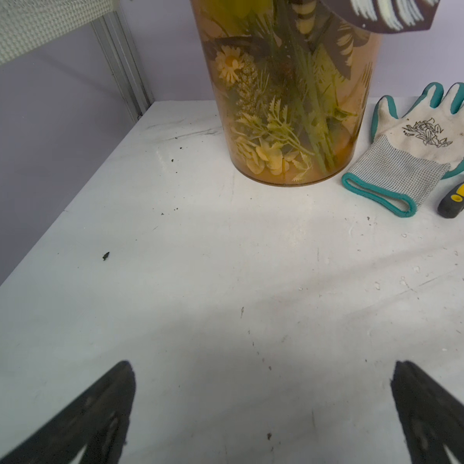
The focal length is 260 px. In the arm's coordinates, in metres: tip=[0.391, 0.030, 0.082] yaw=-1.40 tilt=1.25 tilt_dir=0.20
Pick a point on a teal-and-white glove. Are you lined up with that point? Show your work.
Teal-and-white glove: pixel (426, 137)
Going straight down, the gripper lands at: (279, 418)
Gap right in the picture: about 0.162 m
Gap up in the picture: about 0.220 m
Picture right, in the arm's axes = (cos(yaw), sin(yaw)) = (cos(-1.40), sin(-1.40)) = (0.170, -0.985)
Picture up, in the arm's axes = (-sin(yaw), cos(yaw)) = (0.985, 0.170)
Move = gap right * picture right + gap up * picture up = 0.162 * (0.170, -0.985) + 0.220 * (0.985, 0.170) = (0.244, -0.122) m
New position = tip + move = (0.391, 0.030) + (0.244, -0.122) = (0.635, -0.092) m
Distance to move = sqrt(0.244^2 + (-0.122)^2) = 0.273 m
Lined up (within 0.02 m)? 0.273 >= 0.02, so no
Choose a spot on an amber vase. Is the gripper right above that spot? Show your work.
Amber vase: pixel (288, 120)
Going straight down, the gripper lands at: (279, 418)
Gap right in the picture: about 0.018 m
Gap up in the picture: about 0.181 m
Picture right, in the arm's axes = (cos(yaw), sin(yaw)) = (cos(-1.40), sin(-1.40)) = (0.170, -0.985)
Picture up, in the arm's axes = (-sin(yaw), cos(yaw)) = (0.985, 0.170)
Move = gap right * picture right + gap up * picture up = 0.018 * (0.170, -0.985) + 0.181 * (0.985, 0.170) = (0.181, 0.013) m
New position = tip + move = (0.391, 0.030) + (0.181, 0.013) = (0.572, 0.043) m
Distance to move = sqrt(0.181^2 + 0.013^2) = 0.181 m
Lined up (within 0.02 m)? 0.181 >= 0.02, so no
